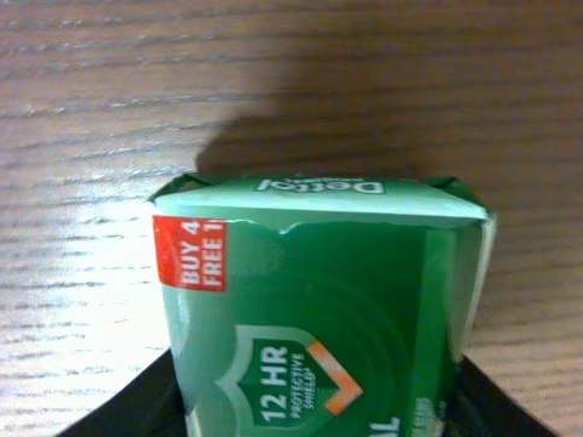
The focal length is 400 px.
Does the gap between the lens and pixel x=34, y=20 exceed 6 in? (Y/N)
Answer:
N.
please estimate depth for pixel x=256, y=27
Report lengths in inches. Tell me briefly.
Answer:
From the lens, pixel x=256, y=27 is about 2.9 in away.
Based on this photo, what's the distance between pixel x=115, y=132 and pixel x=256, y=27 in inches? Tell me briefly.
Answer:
The distance of pixel x=115, y=132 from pixel x=256, y=27 is about 1.4 in.
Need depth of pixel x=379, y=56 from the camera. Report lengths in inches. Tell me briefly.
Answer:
In this image, the depth of pixel x=379, y=56 is roughly 2.9 in.
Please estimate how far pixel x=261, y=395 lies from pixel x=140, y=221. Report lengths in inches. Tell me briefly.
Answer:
The vector from pixel x=261, y=395 to pixel x=140, y=221 has a length of 1.8 in.
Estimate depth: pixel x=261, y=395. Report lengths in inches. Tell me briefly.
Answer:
Relative to the camera, pixel x=261, y=395 sits at a depth of 2.6 in.
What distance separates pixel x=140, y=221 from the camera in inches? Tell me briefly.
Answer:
The z-distance from the camera to pixel x=140, y=221 is 3.5 in.
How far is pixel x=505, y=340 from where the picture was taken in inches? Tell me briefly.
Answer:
From the lens, pixel x=505, y=340 is about 3.7 in away.
